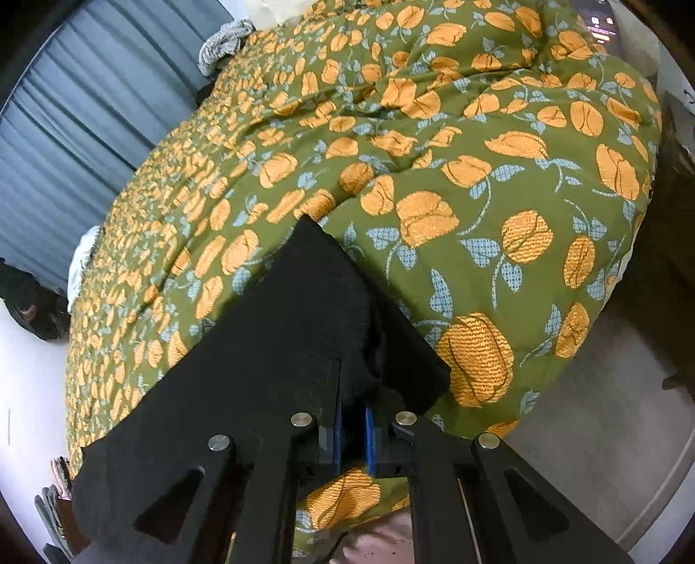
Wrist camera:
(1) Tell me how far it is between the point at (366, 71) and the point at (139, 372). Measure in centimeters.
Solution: 47.5 centimeters
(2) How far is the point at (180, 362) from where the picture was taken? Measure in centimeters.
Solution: 16.3 centimeters
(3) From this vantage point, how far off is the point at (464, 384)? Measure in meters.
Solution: 0.109 meters
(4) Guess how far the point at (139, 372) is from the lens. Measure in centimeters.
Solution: 23.6 centimeters
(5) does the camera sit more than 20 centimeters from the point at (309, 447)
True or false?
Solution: false
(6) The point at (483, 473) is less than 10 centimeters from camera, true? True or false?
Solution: true
